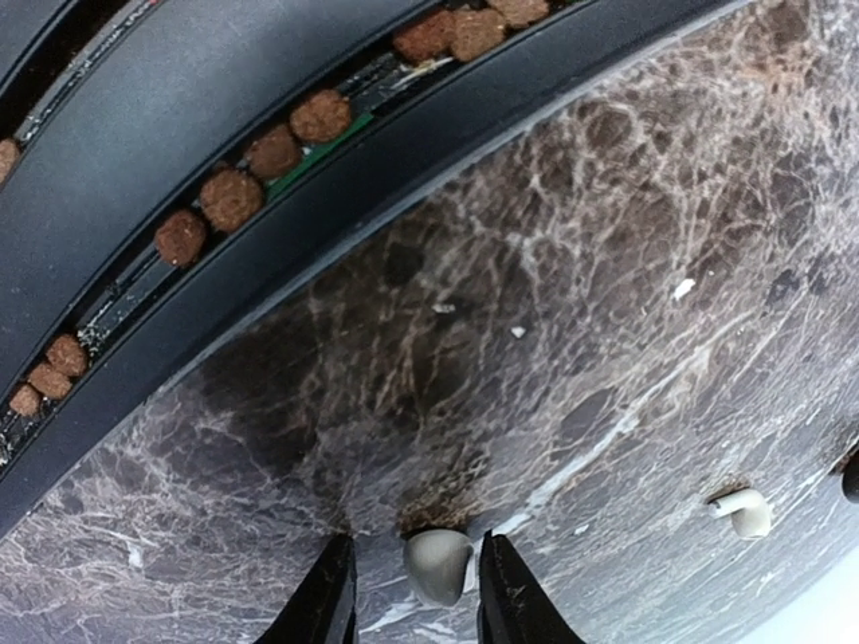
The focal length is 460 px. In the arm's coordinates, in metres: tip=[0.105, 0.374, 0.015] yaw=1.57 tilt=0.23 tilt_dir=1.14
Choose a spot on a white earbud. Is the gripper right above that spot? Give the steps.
White earbud: pixel (746, 506)
Spot straight below the gripper: (418, 556)
Error right in the image ≈ 0.114 m
Error up in the image ≈ -0.025 m (measured parallel to the ground, though from here the point appears above the landing spot)
Image right, in the arm's axes = (cos(yaw), sin(yaw)) = (cos(1.57), sin(1.57)) = (0.001, 1.000)
Image up, in the arm's axes = (-sin(yaw), cos(yaw)) = (-1.000, 0.001)
Move = error right × image right + error up × image up = 0.114 × (0.001, 1.000) + (-0.025) × (-1.000, 0.001) = (0.025, 0.114) m
New position = tip + move = (0.105, 0.374) + (0.025, 0.114) = (0.130, 0.488) m
Distance to move = √(0.025² + 0.114²) = 0.117 m
Lined up (within 0.02 m)? 0.117 ≥ 0.02, so no
